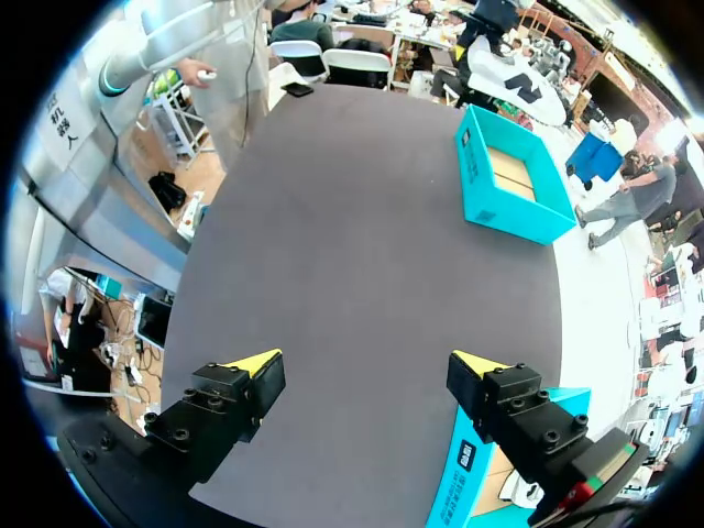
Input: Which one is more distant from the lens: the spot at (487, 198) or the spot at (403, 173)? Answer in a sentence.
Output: In terms of distance to the camera, between the spot at (487, 198) and the spot at (403, 173) the larger belongs to the spot at (403, 173).
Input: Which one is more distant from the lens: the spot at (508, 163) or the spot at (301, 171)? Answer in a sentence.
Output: In terms of distance to the camera, between the spot at (508, 163) and the spot at (301, 171) the larger belongs to the spot at (508, 163).
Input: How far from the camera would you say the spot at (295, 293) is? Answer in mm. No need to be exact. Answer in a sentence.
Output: The spot at (295, 293) lies at roughly 431 millimeters from the camera.
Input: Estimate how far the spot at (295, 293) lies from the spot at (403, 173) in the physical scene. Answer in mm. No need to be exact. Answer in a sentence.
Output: The actual distance between the spot at (403, 173) and the spot at (295, 293) is close to 396 millimeters.
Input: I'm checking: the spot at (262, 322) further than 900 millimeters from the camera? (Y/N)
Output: N.
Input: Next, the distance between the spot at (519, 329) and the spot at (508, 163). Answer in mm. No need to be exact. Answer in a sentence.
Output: distance from the spot at (519, 329) to the spot at (508, 163) is roughly 562 millimeters
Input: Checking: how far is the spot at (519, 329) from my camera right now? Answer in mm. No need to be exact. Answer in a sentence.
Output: In camera coordinates, the spot at (519, 329) has a depth of 447 millimeters.
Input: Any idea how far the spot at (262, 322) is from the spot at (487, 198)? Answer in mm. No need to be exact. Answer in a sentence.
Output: As the crow flies, the spot at (262, 322) to the spot at (487, 198) is 530 millimeters.
